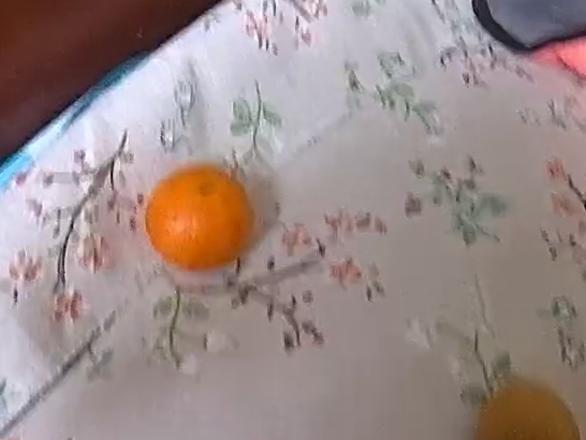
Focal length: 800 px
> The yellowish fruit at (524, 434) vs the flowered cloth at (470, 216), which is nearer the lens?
yellowish fruit
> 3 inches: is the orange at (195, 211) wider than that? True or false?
False.
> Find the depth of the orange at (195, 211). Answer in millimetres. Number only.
240
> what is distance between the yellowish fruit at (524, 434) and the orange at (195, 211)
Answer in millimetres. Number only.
115
